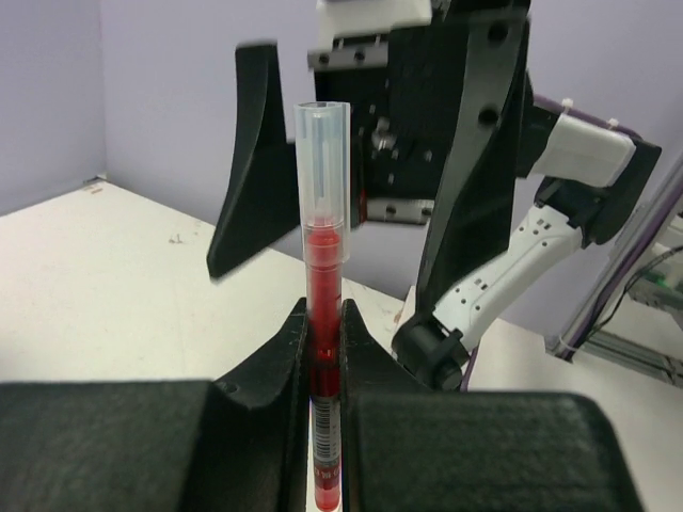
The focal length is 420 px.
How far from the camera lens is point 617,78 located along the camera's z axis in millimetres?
583

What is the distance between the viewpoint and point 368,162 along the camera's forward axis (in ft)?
0.74

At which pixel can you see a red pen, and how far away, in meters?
[321, 256], 0.111 meters

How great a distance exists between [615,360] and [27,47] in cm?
119.3

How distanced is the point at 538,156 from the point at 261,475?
31.4 cm

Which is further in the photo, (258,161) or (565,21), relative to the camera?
(565,21)

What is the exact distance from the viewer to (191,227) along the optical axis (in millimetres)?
825

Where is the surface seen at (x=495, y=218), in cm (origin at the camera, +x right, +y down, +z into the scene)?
(6.4, -1.8, 18.1)

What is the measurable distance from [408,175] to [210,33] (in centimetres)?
69.3

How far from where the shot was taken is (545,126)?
1.024 ft

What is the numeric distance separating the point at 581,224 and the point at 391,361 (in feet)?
1.51

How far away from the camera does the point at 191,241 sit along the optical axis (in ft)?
2.58

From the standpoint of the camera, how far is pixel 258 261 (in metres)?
0.78

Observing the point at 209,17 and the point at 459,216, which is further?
the point at 209,17

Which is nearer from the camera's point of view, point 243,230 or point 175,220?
point 243,230

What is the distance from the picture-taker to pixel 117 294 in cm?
62.0

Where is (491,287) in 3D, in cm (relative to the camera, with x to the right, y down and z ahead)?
(16.7, 3.3, 48.5)

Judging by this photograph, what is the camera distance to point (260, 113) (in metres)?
0.20
